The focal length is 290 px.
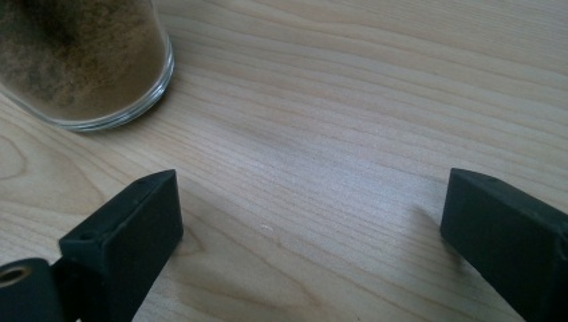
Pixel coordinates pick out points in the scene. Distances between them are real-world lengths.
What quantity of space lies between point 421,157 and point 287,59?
0.073 metres

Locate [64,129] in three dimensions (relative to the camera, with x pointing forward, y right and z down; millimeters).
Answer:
(106, -80, -12)

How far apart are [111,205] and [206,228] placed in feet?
0.127

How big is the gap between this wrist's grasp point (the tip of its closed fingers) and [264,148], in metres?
0.021

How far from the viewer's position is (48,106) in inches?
3.72

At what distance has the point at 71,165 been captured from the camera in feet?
0.359

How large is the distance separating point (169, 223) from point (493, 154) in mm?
119

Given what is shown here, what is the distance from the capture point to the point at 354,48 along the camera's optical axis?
13.8 cm

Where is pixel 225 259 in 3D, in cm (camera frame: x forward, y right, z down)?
(9.5, -1.9, 3.2)

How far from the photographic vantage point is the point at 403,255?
9.5 cm

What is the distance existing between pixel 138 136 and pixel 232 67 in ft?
0.166

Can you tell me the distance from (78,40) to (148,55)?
23 millimetres

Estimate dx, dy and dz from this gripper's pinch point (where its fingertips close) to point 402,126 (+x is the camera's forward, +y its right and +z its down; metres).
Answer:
(0.006, 0.040, -0.023)

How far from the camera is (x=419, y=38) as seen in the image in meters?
0.142

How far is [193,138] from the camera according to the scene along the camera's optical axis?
0.379ft

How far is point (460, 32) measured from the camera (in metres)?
0.144

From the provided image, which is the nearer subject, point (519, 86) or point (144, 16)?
point (144, 16)

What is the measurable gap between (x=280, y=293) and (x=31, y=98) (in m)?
0.099

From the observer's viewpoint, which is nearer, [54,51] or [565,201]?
[54,51]

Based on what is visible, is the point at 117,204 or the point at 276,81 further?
the point at 276,81

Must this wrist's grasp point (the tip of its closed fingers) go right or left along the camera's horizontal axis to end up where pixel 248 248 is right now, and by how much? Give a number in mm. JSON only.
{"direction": "left", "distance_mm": 20}

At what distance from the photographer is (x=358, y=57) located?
0.136m

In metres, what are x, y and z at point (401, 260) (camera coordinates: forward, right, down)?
(0.095, 0.039, 0.032)

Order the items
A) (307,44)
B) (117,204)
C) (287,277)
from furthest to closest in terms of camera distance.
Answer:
(307,44) > (287,277) > (117,204)

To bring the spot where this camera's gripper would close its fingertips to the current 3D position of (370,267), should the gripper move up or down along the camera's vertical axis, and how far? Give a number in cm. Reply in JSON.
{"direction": "down", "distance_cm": 2.6}

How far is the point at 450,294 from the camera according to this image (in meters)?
0.090

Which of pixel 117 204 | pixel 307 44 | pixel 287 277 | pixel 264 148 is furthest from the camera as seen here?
pixel 307 44
